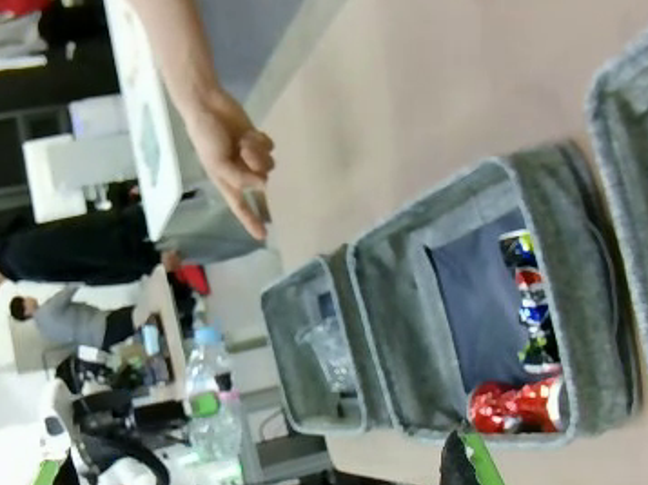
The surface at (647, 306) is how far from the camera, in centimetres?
36.5 centimetres
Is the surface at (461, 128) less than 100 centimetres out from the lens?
yes
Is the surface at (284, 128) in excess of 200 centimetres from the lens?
no
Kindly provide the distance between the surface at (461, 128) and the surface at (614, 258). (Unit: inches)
8.4 inches
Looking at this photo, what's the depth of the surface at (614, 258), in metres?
0.472 metres
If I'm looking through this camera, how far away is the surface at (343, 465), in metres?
1.050 metres
